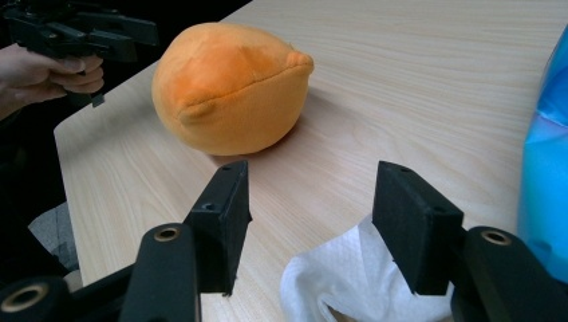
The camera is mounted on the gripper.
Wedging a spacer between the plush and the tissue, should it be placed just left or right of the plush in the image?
right
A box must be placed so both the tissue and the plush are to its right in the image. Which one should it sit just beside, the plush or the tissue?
the plush
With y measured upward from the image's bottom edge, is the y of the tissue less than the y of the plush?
yes
